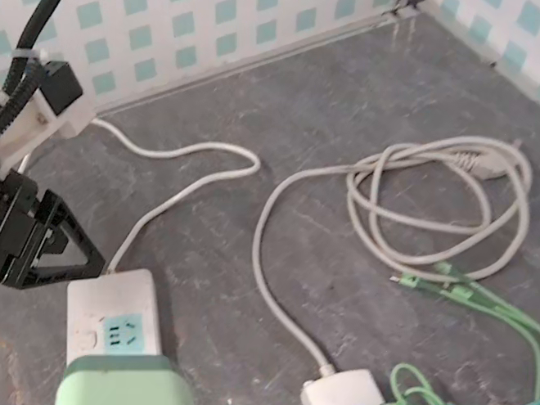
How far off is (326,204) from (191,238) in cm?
14.1

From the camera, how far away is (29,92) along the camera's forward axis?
1.110 feet

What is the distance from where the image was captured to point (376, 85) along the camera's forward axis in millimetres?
701

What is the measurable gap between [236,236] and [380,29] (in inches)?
14.42

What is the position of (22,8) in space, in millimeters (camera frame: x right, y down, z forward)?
(-296, -219, 608)

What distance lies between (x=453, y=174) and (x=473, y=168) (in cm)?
1.8

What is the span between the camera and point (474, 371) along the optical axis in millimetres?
486

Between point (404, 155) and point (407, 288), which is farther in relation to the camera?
point (404, 155)

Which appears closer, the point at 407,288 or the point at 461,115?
the point at 407,288

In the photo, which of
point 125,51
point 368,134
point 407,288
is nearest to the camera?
point 407,288

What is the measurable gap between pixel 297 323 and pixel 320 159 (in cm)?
19.2

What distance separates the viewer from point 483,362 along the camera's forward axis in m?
0.49

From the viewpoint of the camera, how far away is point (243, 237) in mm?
557

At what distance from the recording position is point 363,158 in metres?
0.63

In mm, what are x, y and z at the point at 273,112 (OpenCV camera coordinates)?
(-3, -100, 672)

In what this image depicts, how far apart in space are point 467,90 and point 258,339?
0.38 metres

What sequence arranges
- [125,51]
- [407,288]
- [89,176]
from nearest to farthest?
[407,288]
[89,176]
[125,51]

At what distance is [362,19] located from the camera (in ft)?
2.78

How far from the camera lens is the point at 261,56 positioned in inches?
32.06

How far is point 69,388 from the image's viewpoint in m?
0.09

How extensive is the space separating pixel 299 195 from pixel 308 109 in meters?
0.13

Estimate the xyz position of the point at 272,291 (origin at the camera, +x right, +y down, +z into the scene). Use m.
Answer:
(-0.003, 0.076, 0.520)
